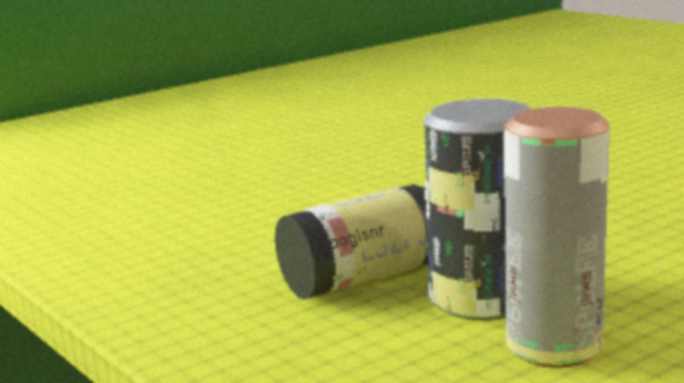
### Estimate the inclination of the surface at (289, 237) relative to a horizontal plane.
90°

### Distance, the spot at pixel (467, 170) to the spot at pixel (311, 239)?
111 mm

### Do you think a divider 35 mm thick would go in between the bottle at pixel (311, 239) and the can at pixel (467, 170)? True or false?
False

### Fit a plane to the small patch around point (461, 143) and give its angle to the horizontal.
90°

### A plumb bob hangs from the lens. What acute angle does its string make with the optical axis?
72°

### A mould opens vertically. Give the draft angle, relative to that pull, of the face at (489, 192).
0°

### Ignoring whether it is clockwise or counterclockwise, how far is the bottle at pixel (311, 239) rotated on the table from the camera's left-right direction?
30°

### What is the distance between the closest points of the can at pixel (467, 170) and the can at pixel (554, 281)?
18 mm

